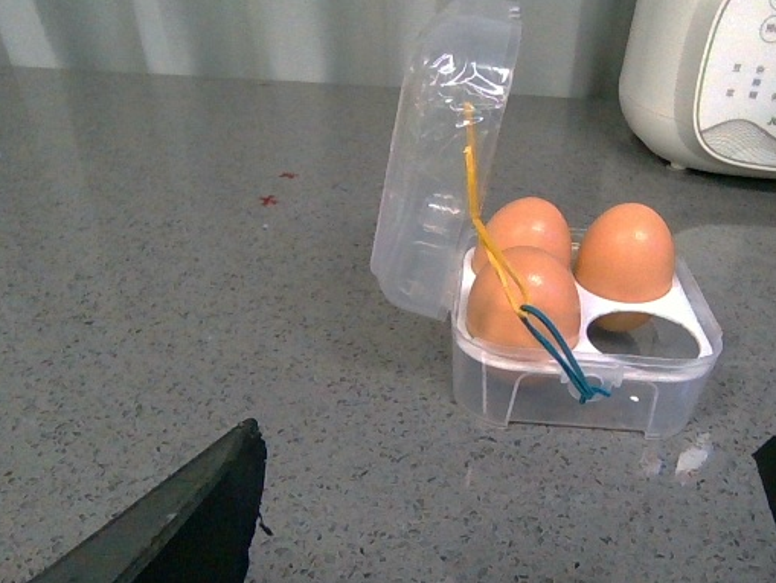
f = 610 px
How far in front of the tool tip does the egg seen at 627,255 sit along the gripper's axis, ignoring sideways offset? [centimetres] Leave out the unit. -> 15.2
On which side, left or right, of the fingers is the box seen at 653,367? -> right
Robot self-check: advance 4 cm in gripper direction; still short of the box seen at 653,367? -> yes
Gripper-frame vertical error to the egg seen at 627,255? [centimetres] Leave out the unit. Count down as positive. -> 3.5
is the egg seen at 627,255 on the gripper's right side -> yes
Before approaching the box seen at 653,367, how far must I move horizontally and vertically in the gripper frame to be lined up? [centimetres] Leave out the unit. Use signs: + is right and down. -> (5.9, 5.2)
